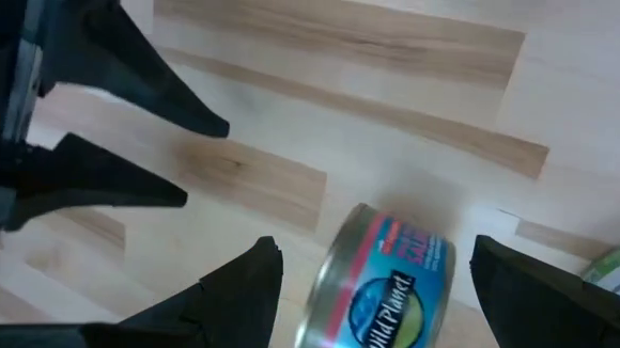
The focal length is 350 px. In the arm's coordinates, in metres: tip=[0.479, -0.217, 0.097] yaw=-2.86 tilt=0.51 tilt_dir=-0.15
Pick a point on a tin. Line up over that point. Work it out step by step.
Tin: at (372, 304)
Spot straight below the gripper: (401, 236)
Error right in the image ≈ -0.002 m
Error up in the image ≈ -0.018 m
Image right, in the arm's axes = (cos(yaw), sin(yaw)) = (cos(-2.86), sin(-2.86)) = (-0.961, -0.278)
Image up, in the arm's axes = (-sin(yaw), cos(yaw)) = (0.278, -0.961)
Move = error right × image right + error up × image up = -0.002 × (-0.961, -0.278) + (-0.018) × (0.278, -0.961) = (-0.003, 0.018) m
Goal = tip + move = (0.479, -0.217) + (-0.003, 0.018) = (0.476, -0.199) m
Length of the move = √((-0.003)² + 0.018²) = 0.018 m
Lined up before moving (within 0.02 m)? 0.018 < 0.02, so yes
